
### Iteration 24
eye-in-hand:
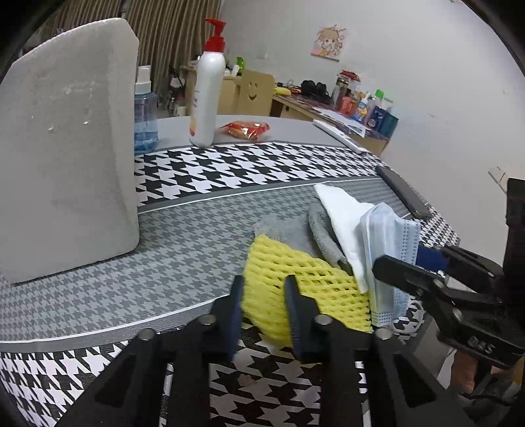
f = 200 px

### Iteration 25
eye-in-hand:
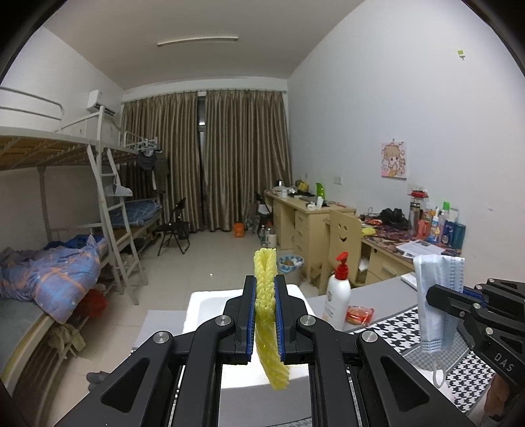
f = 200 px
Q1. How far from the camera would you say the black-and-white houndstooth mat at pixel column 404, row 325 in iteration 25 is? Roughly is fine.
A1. ~374 mm

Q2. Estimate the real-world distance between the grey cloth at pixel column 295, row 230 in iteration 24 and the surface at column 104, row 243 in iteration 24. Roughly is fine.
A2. ~163 mm

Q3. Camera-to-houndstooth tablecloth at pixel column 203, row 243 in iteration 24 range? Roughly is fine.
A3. ~160 mm

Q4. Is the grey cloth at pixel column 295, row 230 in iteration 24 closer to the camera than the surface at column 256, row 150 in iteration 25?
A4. yes

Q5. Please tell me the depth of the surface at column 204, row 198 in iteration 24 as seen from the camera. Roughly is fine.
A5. ~199 mm

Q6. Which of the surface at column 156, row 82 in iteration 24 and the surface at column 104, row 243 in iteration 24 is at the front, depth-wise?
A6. the surface at column 104, row 243 in iteration 24

